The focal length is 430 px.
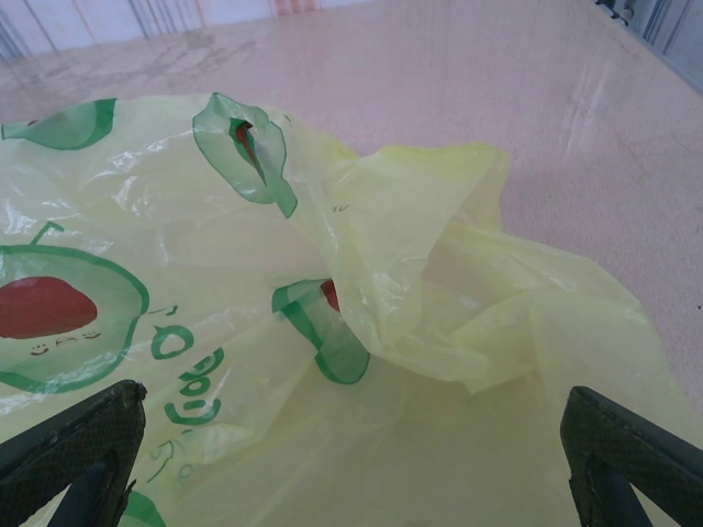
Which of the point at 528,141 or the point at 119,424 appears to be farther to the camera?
the point at 528,141

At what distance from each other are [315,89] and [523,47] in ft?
0.508

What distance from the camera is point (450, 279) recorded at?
0.649 ft

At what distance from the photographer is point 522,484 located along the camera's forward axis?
139 millimetres

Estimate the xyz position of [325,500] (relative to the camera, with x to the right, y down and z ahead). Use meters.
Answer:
(-0.008, 0.079, 0.142)

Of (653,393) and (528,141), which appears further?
(528,141)

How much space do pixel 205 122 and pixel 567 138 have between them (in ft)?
0.676

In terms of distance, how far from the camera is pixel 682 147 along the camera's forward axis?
23.1 centimetres

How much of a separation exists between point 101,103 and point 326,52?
247mm

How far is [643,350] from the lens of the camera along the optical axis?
0.556ft

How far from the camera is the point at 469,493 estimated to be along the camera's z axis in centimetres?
13.9

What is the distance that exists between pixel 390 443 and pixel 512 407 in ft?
0.150

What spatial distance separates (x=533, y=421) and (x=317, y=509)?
80mm

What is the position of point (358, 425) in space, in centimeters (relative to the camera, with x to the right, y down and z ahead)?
(0.4, 6.0, 15.7)

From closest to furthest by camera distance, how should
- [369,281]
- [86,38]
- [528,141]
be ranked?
1. [369,281]
2. [528,141]
3. [86,38]

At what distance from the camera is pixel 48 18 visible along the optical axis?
37.9cm

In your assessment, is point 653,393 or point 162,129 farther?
point 653,393

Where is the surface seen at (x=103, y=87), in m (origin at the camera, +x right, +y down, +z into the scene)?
(-0.196, -0.139, 0.344)

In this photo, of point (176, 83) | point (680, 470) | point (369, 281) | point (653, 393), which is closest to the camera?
point (680, 470)

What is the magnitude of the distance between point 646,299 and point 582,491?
127 mm

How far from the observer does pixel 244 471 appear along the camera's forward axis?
0.149 m

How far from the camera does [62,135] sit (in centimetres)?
12.7

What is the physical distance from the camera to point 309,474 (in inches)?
5.82
